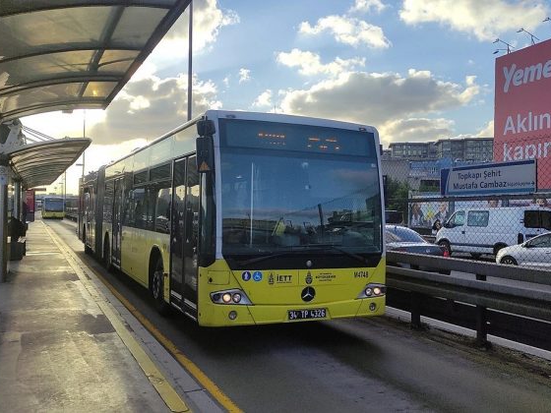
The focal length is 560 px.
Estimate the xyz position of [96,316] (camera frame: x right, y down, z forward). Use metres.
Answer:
(-2.66, 1.63, 8.32)

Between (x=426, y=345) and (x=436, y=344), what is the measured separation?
14 centimetres

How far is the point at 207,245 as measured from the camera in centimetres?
642

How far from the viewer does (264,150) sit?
6816mm

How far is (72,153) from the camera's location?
17607mm

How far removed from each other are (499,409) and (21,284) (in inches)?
374

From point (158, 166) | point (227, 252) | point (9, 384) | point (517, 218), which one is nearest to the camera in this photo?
point (9, 384)

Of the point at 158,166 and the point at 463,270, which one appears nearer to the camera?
the point at 463,270

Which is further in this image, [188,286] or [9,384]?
[188,286]

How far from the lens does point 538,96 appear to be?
40164mm

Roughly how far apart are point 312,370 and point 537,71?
4052 cm

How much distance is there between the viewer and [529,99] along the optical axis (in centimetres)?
4094

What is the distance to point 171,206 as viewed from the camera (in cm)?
815

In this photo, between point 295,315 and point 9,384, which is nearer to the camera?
point 9,384

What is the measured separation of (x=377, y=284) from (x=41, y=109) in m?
5.88

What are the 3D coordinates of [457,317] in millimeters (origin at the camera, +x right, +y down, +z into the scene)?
(2404, 1466, 7427)

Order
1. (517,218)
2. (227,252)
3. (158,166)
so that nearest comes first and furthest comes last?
(227,252) < (158,166) < (517,218)

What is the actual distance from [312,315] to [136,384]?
7.60 feet

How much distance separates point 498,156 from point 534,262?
25430mm

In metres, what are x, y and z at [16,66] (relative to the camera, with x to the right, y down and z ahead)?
(-3.08, -1.67, 6.63)

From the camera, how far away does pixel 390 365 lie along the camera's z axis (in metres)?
6.25

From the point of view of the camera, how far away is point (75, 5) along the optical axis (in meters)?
5.27

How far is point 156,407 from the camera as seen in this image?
15.4 ft
